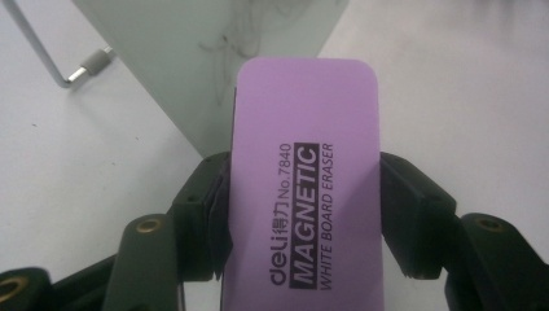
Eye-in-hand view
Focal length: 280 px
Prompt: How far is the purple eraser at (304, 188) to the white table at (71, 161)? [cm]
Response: About 16.0cm.

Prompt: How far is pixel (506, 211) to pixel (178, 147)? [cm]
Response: About 20.2cm.

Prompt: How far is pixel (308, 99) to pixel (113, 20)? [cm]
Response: About 6.9cm.

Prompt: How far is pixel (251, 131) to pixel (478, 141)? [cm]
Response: About 17.8cm.

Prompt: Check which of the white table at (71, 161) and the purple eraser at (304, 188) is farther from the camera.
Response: The white table.

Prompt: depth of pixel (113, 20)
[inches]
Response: About 3.6in.

